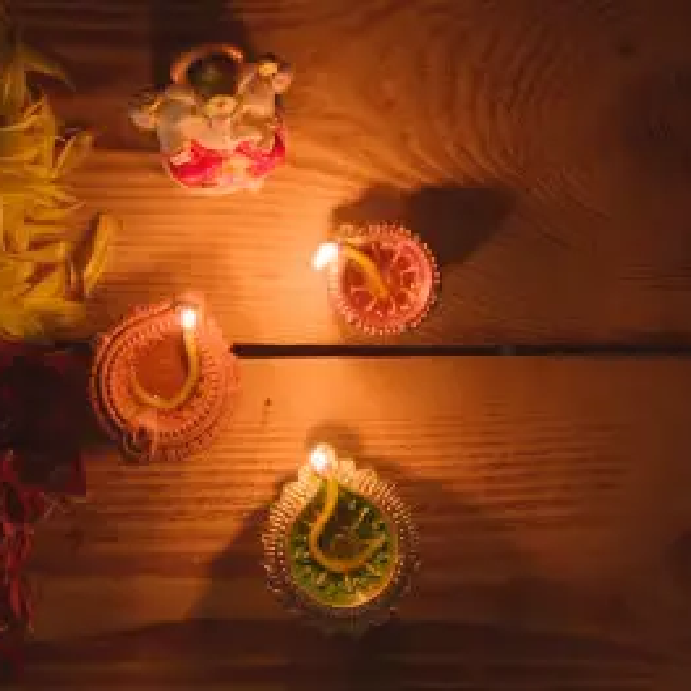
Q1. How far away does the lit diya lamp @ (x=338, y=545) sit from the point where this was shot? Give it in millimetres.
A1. I'd say 762 mm.

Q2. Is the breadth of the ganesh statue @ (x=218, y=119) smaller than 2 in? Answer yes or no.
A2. no

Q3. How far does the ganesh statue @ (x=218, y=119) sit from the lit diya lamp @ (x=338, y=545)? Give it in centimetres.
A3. Somewhere around 18.3 cm.

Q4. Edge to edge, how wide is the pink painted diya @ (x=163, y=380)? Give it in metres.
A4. 0.059 m or so.

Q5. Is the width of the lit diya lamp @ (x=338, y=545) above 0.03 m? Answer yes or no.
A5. yes

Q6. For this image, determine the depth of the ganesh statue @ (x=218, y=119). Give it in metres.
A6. The ganesh statue @ (x=218, y=119) sits about 0.742 m away.

